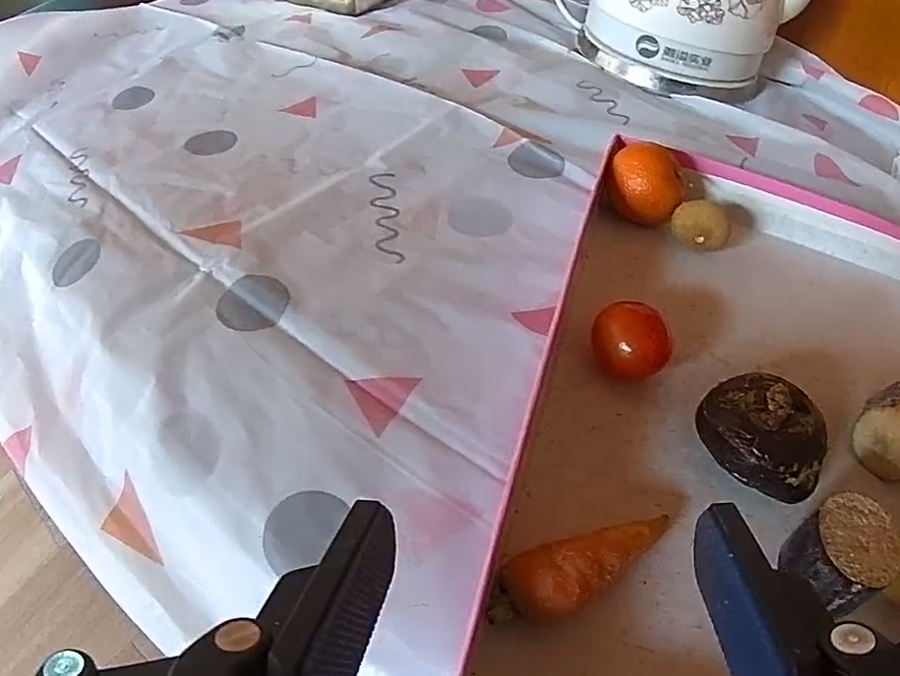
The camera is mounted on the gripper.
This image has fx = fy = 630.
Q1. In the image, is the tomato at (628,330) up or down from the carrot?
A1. up

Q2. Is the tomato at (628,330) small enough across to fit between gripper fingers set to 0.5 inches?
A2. no

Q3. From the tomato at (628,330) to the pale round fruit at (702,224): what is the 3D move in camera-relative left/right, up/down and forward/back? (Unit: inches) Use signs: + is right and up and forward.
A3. 1.7, 1.9, 2.3

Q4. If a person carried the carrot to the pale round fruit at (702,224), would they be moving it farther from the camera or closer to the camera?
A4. farther

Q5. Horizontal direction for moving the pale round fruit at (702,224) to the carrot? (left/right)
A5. left

